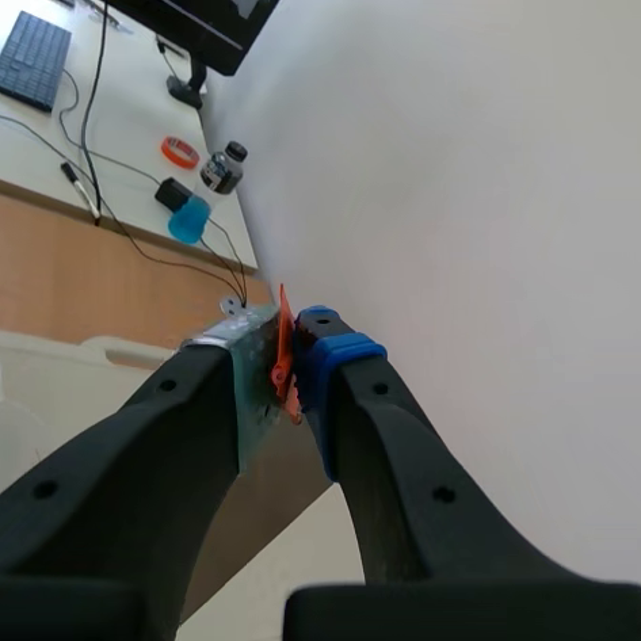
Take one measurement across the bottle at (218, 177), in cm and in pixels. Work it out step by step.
Physical size ≈ 22.7 cm
Endpoints: (177, 239), (241, 144)
Apparent size = sqrt((241 - 177)^2 + (239 - 144)^2) = 115 px
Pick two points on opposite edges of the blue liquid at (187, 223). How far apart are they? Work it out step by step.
Physical size ≈ 9.5 cm
Endpoints: (179, 240), (200, 198)
Apparent size = sqrt((200 - 179)^2 + (240 - 198)^2) = 47 px
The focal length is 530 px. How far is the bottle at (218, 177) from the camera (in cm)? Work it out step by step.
Distance from the camera = focal length * physical size / apparent size = 530 * 22.7 / 115 = 104.6 cm
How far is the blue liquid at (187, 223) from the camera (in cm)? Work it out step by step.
Distance from the camera = focal length * physical size / apparent size = 530 * 9.5 / 47 = 107.1 cm
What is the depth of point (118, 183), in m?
1.027
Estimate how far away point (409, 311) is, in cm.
83.7
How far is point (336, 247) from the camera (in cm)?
100.8
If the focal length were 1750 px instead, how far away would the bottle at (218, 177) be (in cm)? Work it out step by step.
Distance from the camera = focal length * physical size / apparent size = 1750 * 22.7 / 115 = 345.4 cm
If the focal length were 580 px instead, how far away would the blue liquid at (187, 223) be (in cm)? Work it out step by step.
Distance from the camera = focal length * physical size / apparent size = 580 * 9.5 / 47 = 117.2 cm
